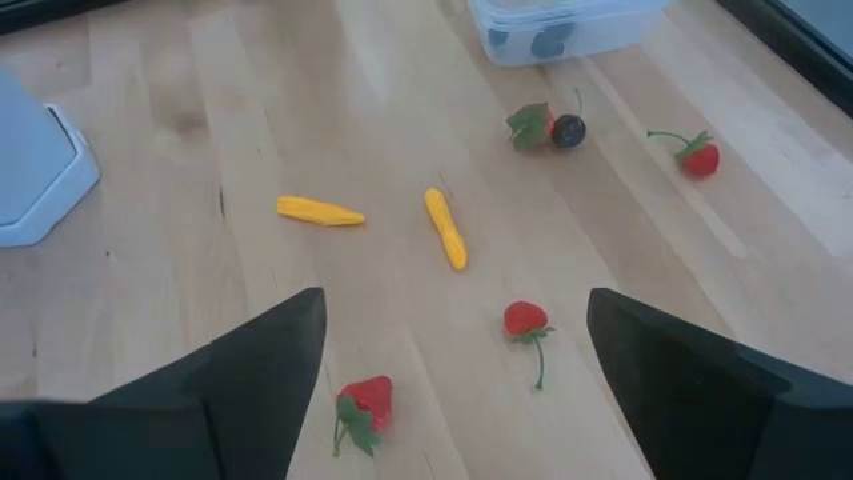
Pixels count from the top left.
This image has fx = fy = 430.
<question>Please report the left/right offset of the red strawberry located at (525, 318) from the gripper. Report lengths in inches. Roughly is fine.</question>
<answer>Roughly 2 in right.</answer>
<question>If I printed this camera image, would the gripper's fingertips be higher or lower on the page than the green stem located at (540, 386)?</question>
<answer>The gripper's fingertips are higher in the camera image.</answer>
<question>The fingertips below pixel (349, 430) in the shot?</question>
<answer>No.</answer>
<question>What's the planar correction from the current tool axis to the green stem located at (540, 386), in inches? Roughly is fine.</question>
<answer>Go 2 in right and 5 in down.</answer>
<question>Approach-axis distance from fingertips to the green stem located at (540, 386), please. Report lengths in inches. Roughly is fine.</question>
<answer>That'd be 5 in.</answer>
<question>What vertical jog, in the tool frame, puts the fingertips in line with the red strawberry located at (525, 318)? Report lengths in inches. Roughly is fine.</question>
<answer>It's 3 in down.</answer>
